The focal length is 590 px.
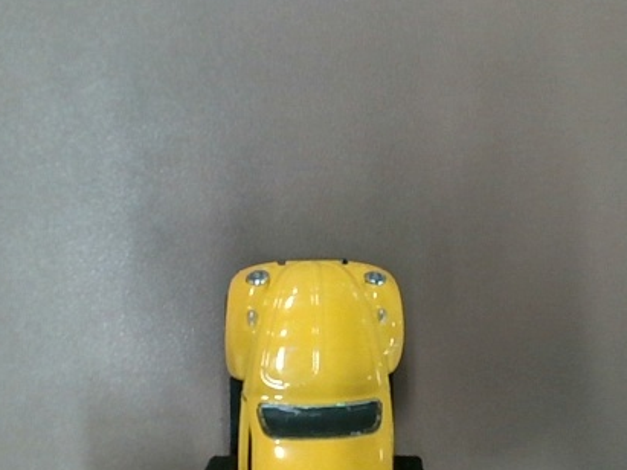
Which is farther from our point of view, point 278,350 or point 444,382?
point 444,382

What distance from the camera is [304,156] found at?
0.17 metres

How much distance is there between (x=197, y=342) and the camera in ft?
0.55

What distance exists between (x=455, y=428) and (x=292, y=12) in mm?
132

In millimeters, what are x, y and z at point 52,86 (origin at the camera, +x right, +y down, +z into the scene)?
(-71, -40, 167)

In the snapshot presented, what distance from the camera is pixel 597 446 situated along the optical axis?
180 mm

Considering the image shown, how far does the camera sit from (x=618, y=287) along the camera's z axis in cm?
18.2

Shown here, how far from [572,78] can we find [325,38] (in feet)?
0.26

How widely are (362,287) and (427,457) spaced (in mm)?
64

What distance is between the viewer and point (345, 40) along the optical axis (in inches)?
6.91

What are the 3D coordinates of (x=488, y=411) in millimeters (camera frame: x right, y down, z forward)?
(54, 54, 177)

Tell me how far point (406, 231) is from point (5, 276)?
11.2 cm

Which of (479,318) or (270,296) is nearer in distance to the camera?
(270,296)

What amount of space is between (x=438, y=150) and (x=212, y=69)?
69mm

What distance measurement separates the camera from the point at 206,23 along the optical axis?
17.2cm

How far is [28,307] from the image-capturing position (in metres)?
0.16

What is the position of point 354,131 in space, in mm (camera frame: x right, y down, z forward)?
(12, -30, 175)

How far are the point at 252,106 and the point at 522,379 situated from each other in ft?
0.38

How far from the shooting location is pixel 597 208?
18.2cm

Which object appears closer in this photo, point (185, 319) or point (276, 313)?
point (276, 313)

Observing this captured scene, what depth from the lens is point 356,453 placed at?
13.6 centimetres
